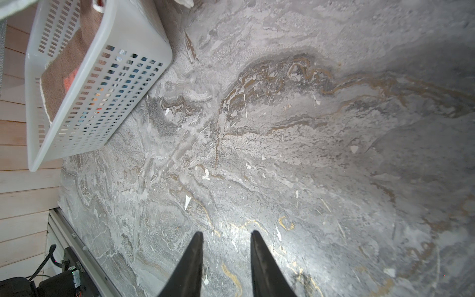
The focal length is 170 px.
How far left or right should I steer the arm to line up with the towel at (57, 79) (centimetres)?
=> 31.9 centimetres to the left
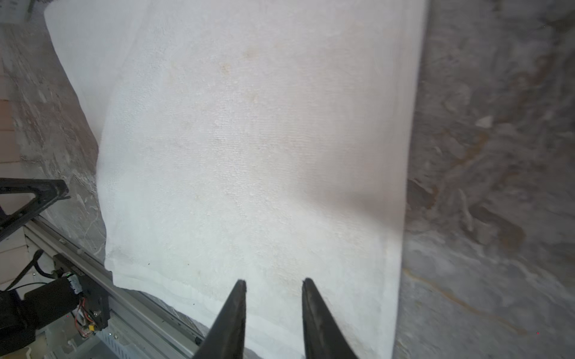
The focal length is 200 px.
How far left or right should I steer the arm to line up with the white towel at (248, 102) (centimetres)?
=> 1.9 centimetres to the left
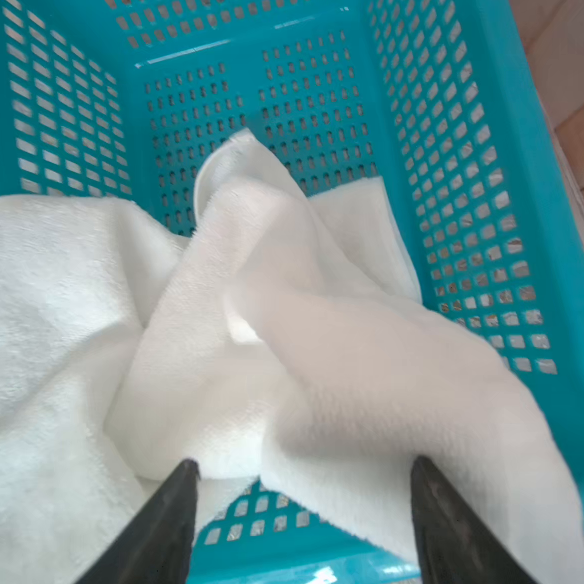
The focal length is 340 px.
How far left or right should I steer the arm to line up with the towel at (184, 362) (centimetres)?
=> 5.0 centimetres to the left
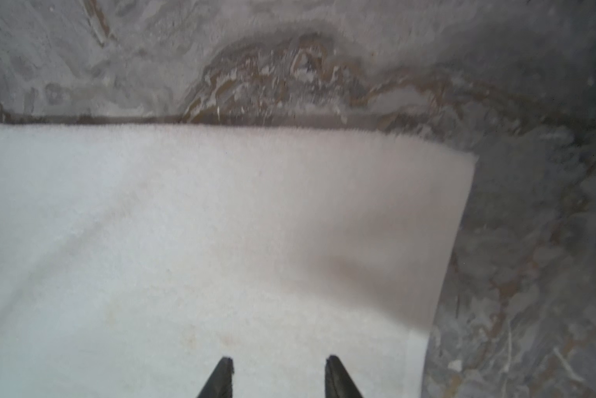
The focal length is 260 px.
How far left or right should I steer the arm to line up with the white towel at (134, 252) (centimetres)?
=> 9.7 centimetres to the left
